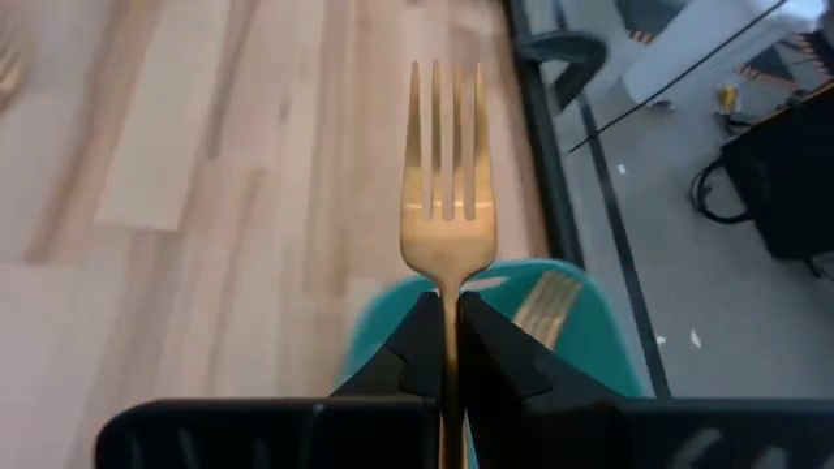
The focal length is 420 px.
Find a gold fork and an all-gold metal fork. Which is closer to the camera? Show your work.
Gold fork: pixel (540, 318), depth ≈ 22.4 cm
All-gold metal fork: pixel (447, 246), depth ≈ 12.6 cm
Compare the depths: 12.6 < 22.4
Answer: all-gold metal fork
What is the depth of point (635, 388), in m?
0.223
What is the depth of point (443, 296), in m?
0.119
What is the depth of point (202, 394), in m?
0.212
